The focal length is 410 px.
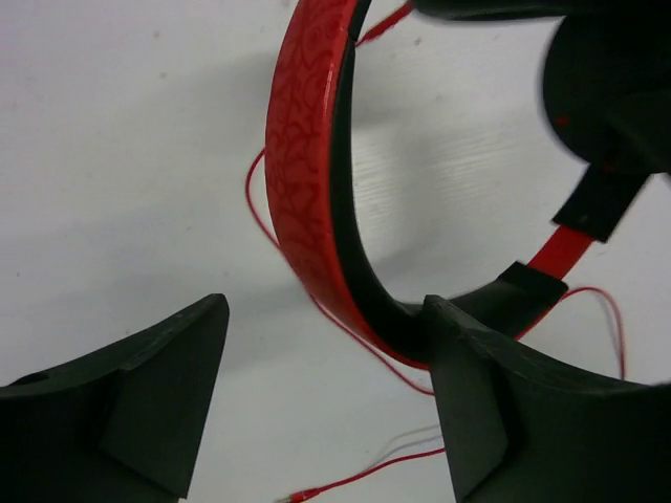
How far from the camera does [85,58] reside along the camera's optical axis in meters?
0.291

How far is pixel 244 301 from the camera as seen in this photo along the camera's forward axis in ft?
1.070

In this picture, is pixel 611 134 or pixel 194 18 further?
pixel 194 18

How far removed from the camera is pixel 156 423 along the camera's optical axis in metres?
0.094

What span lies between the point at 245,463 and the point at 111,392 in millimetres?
302

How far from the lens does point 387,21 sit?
319 mm

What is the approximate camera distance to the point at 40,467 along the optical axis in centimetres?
6.1

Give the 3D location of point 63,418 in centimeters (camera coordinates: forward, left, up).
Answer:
(6.3, 4.3, -2.5)

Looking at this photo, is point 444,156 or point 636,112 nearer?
point 636,112

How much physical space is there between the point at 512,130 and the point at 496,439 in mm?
329

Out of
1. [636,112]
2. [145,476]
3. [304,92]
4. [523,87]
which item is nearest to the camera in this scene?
[145,476]

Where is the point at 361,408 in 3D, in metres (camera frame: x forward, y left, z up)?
(0.350, -0.020, -0.130)

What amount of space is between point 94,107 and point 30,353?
0.621 feet

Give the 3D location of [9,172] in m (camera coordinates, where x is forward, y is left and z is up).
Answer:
(0.290, 0.235, 0.061)

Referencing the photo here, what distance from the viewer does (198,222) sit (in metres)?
0.315

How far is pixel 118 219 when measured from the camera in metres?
0.305

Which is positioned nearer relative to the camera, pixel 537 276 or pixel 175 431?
pixel 175 431

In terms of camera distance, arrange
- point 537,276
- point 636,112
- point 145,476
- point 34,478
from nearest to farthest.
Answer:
point 34,478
point 145,476
point 636,112
point 537,276

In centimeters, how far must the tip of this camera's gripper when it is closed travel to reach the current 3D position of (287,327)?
19.2

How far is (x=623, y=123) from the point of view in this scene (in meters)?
0.168

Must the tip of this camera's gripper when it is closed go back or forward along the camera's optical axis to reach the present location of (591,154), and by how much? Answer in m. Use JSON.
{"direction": "forward", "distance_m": 0.040}

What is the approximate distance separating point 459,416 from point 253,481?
297 mm

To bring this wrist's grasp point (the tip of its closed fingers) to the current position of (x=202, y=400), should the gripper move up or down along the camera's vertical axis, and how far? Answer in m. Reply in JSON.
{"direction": "down", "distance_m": 0.028}

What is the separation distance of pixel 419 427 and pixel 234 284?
205 mm

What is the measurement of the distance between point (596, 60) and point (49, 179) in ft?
1.126

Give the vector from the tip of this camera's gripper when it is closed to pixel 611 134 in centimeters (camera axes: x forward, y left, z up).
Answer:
(3.0, -12.7, 7.1)

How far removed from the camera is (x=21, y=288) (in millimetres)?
298
